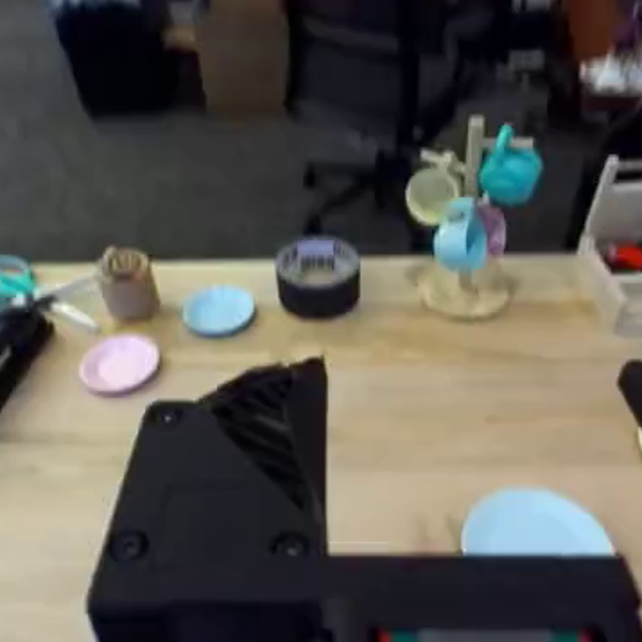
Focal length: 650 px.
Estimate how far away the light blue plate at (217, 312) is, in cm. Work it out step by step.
Real size ~ 7.8 cm
Edges: (183, 311), (253, 311)
Size in pixels = 253 - 183 = 70 px
Distance = focal length * real size / size in pixels = 650 * 7.8 / 70 = 72.4 cm
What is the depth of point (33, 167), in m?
2.97
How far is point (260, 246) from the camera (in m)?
2.41
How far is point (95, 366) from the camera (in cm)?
67.1
